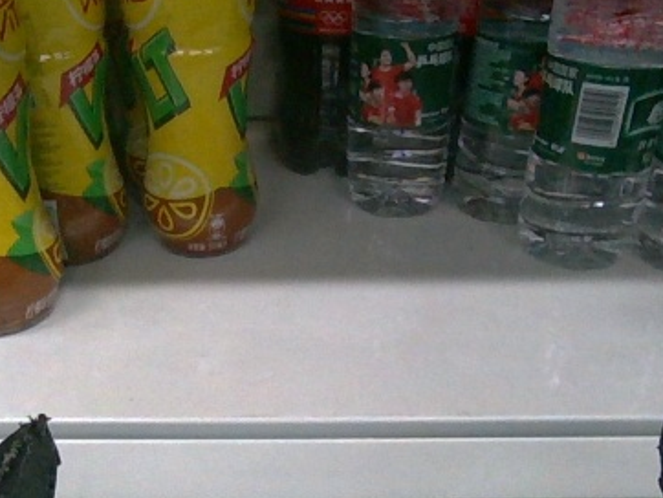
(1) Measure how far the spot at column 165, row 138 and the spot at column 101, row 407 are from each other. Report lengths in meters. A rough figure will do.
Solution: About 0.15 m.
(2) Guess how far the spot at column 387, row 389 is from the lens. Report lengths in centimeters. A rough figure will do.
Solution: About 32 cm.
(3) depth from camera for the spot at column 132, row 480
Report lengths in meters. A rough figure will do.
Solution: About 0.30 m.
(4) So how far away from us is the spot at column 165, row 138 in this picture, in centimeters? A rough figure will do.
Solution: About 39 cm.
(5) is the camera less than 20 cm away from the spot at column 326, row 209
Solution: No.
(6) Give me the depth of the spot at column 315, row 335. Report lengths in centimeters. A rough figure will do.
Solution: About 36 cm.
